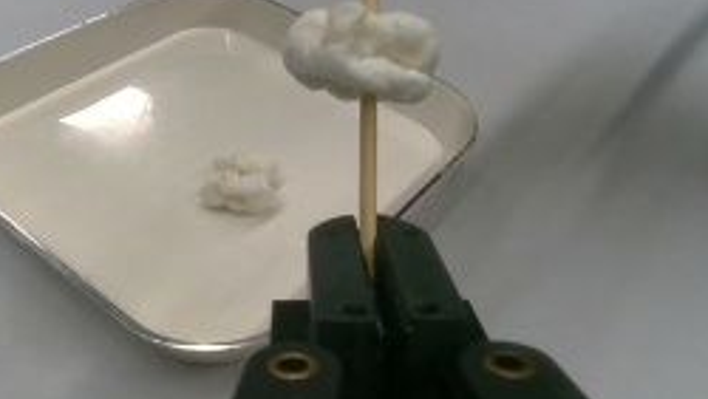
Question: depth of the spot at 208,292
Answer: about 17 centimetres

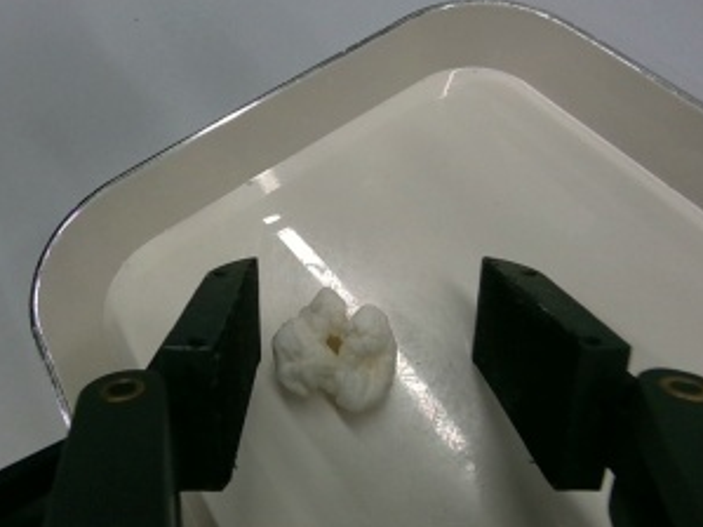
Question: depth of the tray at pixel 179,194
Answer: about 13 centimetres

